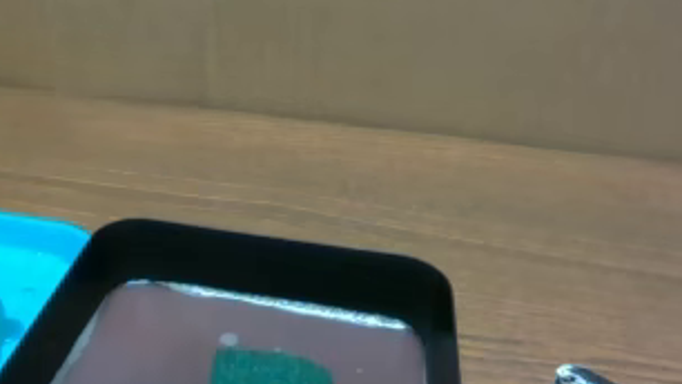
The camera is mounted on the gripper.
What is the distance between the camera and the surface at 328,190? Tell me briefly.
Looks like 529 mm.

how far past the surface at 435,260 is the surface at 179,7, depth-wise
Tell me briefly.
Estimated 124 mm.

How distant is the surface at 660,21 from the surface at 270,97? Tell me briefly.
About 296 mm.

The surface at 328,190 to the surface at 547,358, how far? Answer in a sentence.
It comes to 190 mm.

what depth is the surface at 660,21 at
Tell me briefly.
Looks like 566 mm.

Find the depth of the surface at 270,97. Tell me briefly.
629 mm from the camera.

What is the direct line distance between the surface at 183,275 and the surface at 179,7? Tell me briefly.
Roughly 282 mm in a straight line.

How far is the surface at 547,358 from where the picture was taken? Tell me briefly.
402 mm from the camera.

